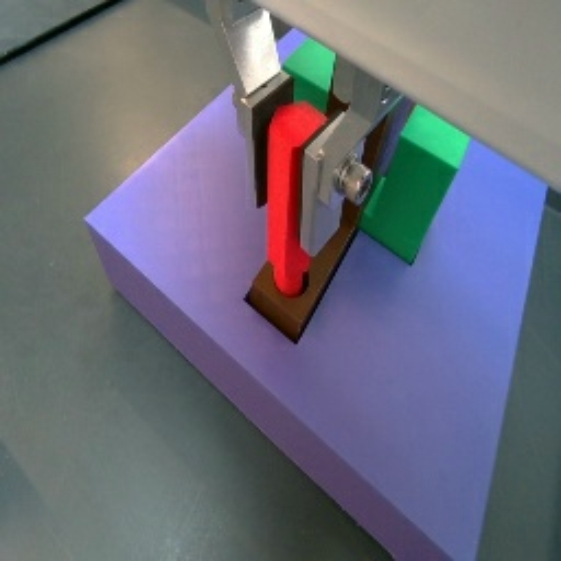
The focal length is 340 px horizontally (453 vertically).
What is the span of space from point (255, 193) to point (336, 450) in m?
0.093

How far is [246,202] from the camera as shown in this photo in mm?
213

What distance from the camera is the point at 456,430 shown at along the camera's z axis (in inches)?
6.34

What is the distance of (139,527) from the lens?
0.584 feet

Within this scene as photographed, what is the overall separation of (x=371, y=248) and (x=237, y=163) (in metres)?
0.096

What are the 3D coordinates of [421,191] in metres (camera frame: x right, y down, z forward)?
(0.076, -0.034, 0.175)

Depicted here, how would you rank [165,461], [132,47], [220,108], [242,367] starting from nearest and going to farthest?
[242,367] → [165,461] → [220,108] → [132,47]

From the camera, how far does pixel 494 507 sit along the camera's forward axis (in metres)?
0.199

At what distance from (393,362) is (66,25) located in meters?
0.429

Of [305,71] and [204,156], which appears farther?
[204,156]

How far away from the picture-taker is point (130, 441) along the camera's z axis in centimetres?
19.6

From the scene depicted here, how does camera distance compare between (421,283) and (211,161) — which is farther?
(211,161)

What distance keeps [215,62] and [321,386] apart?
311mm

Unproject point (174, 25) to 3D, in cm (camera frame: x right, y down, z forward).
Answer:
(-11.7, -22.4, 39.6)

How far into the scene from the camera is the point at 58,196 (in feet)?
0.884

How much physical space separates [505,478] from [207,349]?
19.0cm

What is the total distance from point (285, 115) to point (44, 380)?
7.40 inches

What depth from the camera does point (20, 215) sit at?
25.8cm

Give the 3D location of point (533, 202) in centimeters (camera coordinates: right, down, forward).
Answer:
(18.1, -4.1, 23.7)

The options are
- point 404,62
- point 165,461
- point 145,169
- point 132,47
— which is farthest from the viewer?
point 132,47

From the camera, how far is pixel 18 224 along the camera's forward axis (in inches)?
10.00

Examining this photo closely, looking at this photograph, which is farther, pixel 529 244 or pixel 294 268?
pixel 529 244

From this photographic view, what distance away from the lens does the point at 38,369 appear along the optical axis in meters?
0.209
